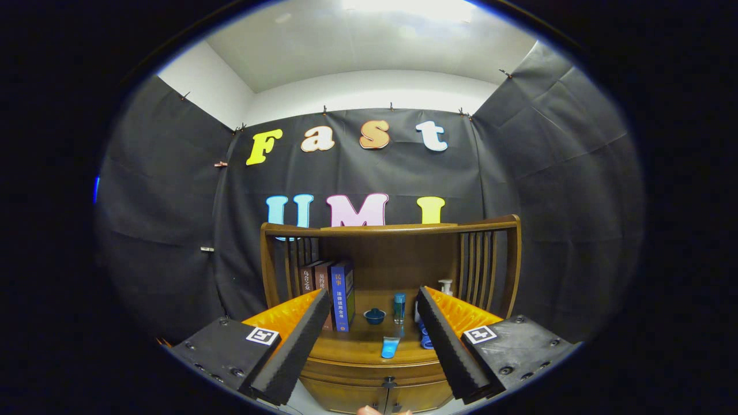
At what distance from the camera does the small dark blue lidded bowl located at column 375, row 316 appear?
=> That's 54.3 cm.
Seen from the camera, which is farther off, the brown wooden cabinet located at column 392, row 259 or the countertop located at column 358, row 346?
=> The brown wooden cabinet is more distant.
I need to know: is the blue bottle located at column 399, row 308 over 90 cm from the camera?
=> No
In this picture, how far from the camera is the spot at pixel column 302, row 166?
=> Somewhere near 105.7 cm.
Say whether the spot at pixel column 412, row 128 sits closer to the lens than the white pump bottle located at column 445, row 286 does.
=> No
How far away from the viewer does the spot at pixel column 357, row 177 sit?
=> Approximately 103.1 cm.
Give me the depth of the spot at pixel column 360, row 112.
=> Estimated at 116.5 cm.
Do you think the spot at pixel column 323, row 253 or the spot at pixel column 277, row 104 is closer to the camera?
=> The spot at pixel column 323, row 253, it seems.
